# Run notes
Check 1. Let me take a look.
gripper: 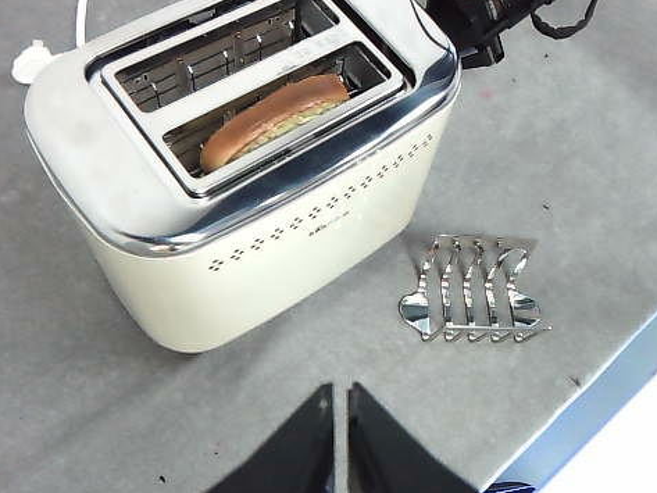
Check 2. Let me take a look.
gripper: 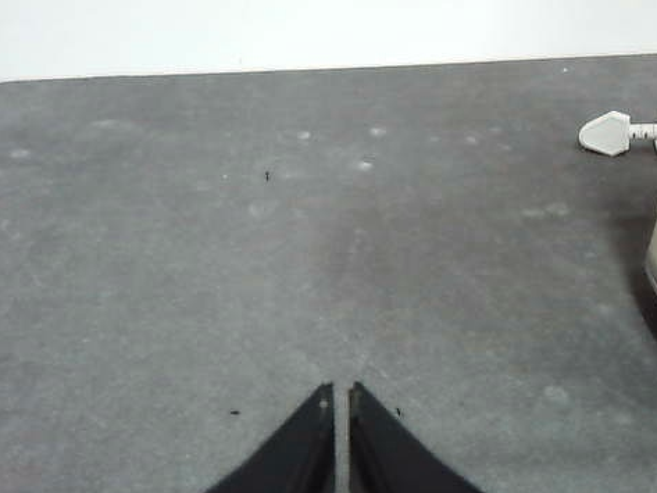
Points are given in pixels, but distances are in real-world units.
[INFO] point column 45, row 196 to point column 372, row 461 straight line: 45.0 centimeters
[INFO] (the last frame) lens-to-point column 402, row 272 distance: 37.3 centimeters
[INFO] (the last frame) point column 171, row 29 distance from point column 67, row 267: 40.6 centimeters
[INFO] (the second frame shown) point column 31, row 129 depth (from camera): 60.3 centimeters
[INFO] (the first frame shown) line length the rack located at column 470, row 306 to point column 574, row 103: 25.9 centimeters
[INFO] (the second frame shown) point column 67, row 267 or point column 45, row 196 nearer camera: point column 67, row 267
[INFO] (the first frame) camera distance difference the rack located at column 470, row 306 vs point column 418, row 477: 42.7 centimeters
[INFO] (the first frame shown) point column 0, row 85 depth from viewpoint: 59.6 centimeters
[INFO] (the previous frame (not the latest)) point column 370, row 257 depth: 53.3 centimeters
